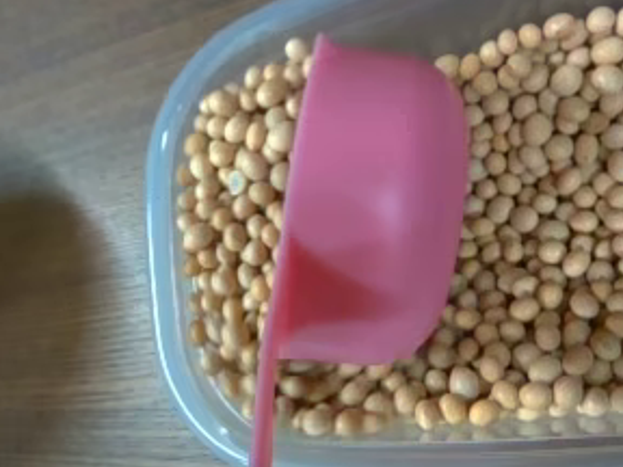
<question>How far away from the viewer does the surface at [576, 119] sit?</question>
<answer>The range from the camera to the surface at [576, 119] is 6.8 inches.</answer>
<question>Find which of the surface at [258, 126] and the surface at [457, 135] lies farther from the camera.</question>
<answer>Seen from the camera, of the surface at [258, 126] and the surface at [457, 135] the further one is the surface at [258, 126].</answer>
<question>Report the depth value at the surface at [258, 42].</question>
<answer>The scene depth at the surface at [258, 42] is 6.9 inches.</answer>
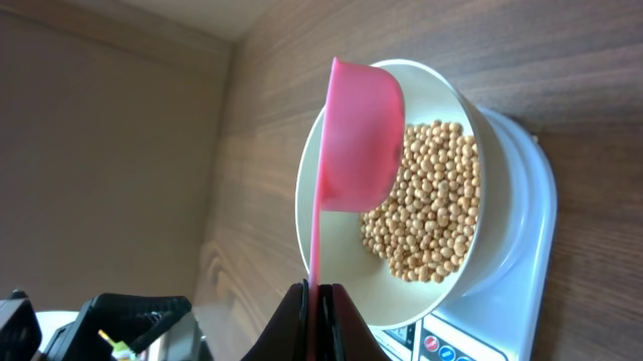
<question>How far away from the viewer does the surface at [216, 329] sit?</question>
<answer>The range from the camera to the surface at [216, 329] is 28.9 inches.</answer>
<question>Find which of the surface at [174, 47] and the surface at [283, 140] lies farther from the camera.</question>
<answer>Seen from the camera, of the surface at [174, 47] and the surface at [283, 140] the further one is the surface at [174, 47].</answer>
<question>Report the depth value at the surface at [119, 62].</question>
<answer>The scene depth at the surface at [119, 62] is 31.2 inches.</answer>
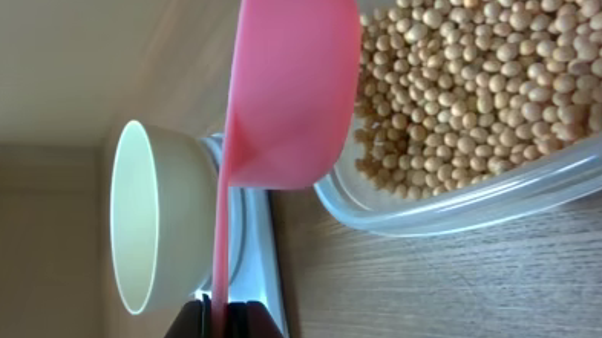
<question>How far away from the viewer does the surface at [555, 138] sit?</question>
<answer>The range from the camera to the surface at [555, 138] is 6.8 inches.</answer>
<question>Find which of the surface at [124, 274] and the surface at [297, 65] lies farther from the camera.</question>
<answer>Seen from the camera, of the surface at [124, 274] and the surface at [297, 65] the further one is the surface at [124, 274].</answer>
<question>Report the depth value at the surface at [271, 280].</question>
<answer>The scene depth at the surface at [271, 280] is 15.2 inches.</answer>
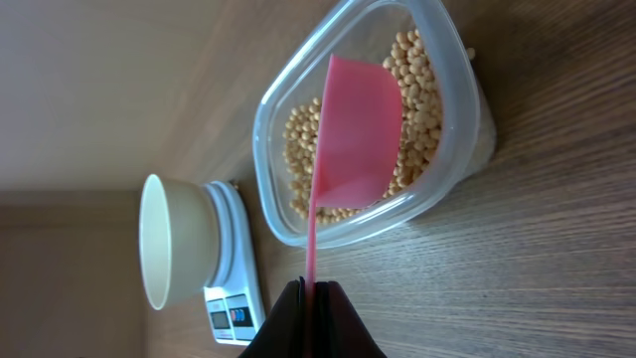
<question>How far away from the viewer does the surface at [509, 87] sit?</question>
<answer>The range from the camera to the surface at [509, 87] is 6.7 inches.</answer>
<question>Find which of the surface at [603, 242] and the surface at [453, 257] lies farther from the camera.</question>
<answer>Seen from the camera, of the surface at [603, 242] and the surface at [453, 257] the further one is the surface at [453, 257].</answer>
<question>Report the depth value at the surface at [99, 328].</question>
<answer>The scene depth at the surface at [99, 328] is 37.7 inches.</answer>
